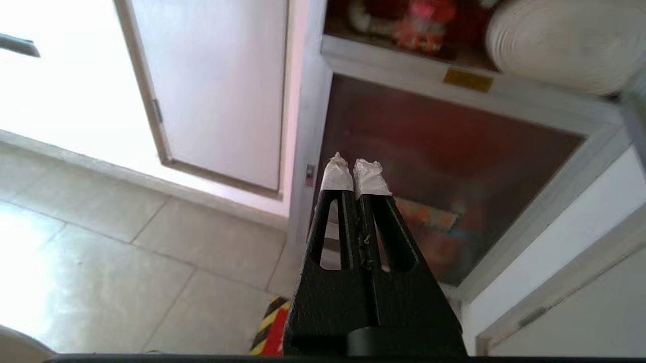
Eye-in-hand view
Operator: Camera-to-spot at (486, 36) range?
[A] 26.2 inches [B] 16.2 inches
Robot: [A]
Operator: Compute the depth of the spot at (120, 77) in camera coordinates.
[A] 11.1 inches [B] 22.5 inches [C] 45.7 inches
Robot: [C]
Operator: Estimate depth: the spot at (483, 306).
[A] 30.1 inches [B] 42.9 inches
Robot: [B]
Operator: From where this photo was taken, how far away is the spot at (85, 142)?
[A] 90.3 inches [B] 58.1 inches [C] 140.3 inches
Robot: [B]
